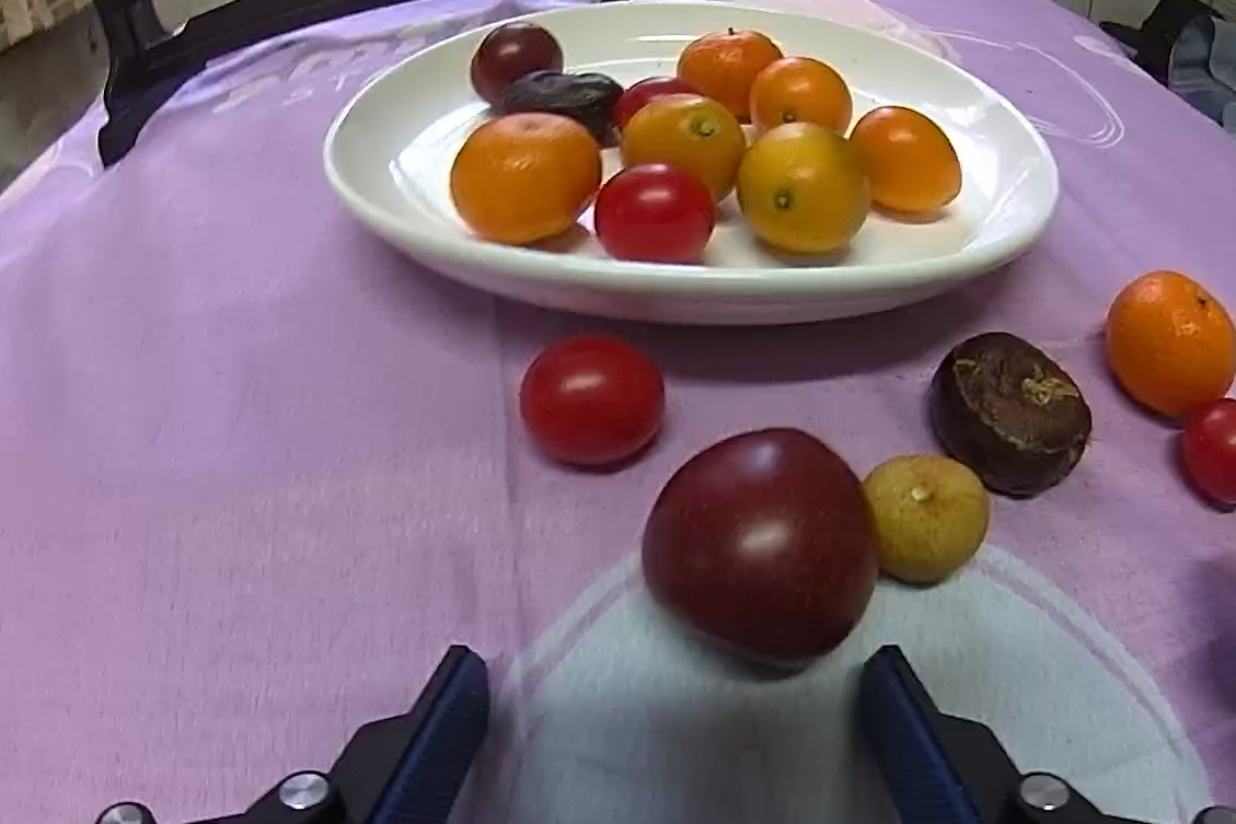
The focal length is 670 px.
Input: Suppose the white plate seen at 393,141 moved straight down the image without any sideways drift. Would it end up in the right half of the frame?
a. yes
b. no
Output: b. no
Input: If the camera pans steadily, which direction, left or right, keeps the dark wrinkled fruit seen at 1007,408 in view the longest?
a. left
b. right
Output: b. right
